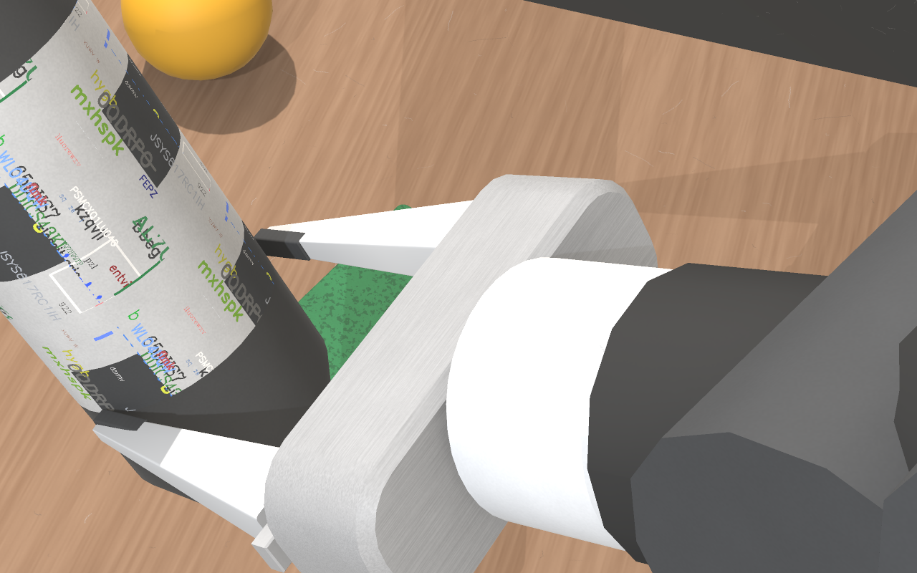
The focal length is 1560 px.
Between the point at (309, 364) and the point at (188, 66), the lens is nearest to the point at (309, 364).
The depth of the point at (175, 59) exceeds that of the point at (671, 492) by 19.9 inches.
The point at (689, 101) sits 33.6 inches from the camera.
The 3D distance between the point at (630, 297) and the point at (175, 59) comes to 20.1 inches.
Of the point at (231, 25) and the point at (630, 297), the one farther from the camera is the point at (231, 25).
